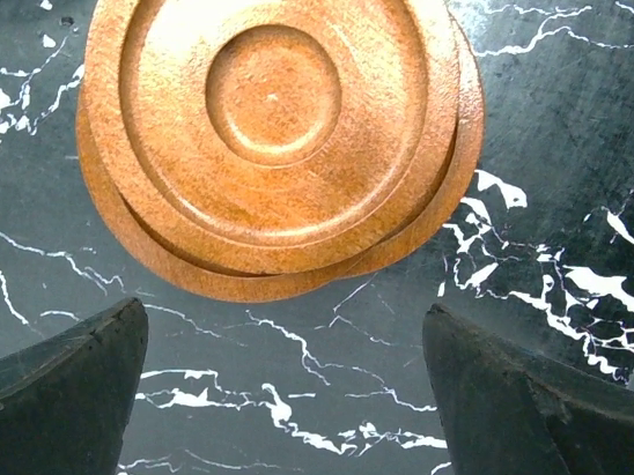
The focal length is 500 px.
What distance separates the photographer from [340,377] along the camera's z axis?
8.33 inches

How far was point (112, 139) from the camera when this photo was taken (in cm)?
14.6

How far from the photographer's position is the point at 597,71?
7.16 inches

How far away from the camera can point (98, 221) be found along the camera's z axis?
19.0 centimetres

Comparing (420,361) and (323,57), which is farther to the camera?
(420,361)

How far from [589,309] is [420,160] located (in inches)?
4.31

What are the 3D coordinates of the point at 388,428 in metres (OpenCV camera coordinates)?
(0.031, 0.084, 0.219)

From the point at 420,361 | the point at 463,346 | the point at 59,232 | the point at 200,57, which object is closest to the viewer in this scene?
the point at 463,346

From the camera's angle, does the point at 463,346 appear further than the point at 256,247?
No

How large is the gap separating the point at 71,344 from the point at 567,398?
93 mm

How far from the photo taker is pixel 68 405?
9.3 centimetres

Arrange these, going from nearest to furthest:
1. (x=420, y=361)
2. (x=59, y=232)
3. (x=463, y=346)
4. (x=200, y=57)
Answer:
(x=463, y=346)
(x=200, y=57)
(x=59, y=232)
(x=420, y=361)

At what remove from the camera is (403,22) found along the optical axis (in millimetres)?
145

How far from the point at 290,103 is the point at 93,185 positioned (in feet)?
0.231

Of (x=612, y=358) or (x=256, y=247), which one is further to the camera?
(x=612, y=358)

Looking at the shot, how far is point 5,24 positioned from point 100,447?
0.489 feet

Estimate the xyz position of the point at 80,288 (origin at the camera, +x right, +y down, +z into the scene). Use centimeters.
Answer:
(-9.6, 2.1, 19.7)

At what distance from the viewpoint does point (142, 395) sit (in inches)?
8.30

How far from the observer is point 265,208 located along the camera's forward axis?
0.158 metres

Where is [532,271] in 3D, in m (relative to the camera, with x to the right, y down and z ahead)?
(0.085, 0.013, 0.202)

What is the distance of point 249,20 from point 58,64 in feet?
0.262

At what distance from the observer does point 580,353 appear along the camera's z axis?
0.212 meters

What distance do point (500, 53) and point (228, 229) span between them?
0.113m
